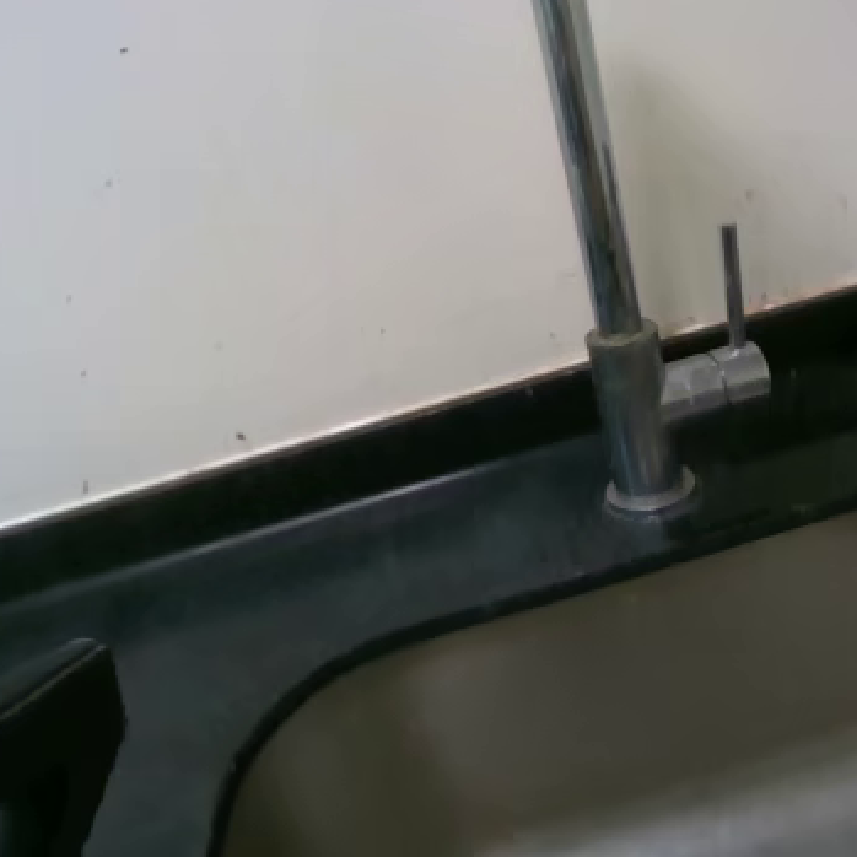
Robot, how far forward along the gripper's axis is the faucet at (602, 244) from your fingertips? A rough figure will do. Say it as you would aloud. thirty-two centimetres
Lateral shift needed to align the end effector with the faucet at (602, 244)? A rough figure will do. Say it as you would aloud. right four centimetres
